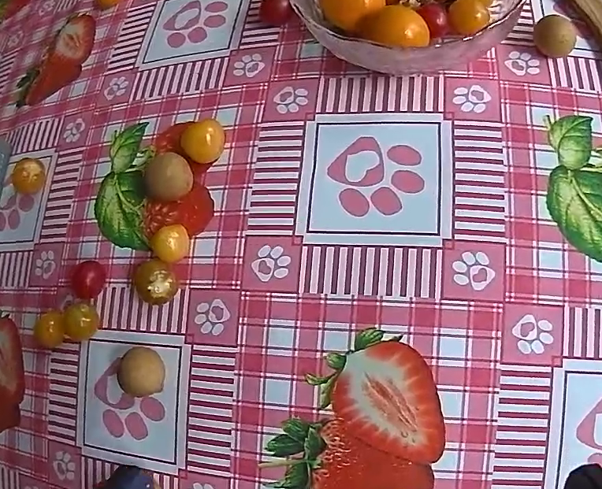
Measured from the camera, the closer of the surface at column 219, row 364 and the surface at column 108, row 143 is the surface at column 219, row 364.
Of the surface at column 268, row 55 and the surface at column 302, row 435, the one nearer the lens is the surface at column 302, row 435.
The Euclidean distance from the surface at column 302, row 435 to the surface at column 273, row 218 measures 0.109 meters.
The surface at column 394, row 192 lies at a distance from the surface at column 280, row 373 of about 0.104 meters.
In this image, the depth of the surface at column 273, row 218 is roughly 0.248 meters.
The z-distance from the camera to the surface at column 394, row 192 is 0.236 meters.
The surface at column 280, row 373 has a depth from the camera of 0.227 meters.
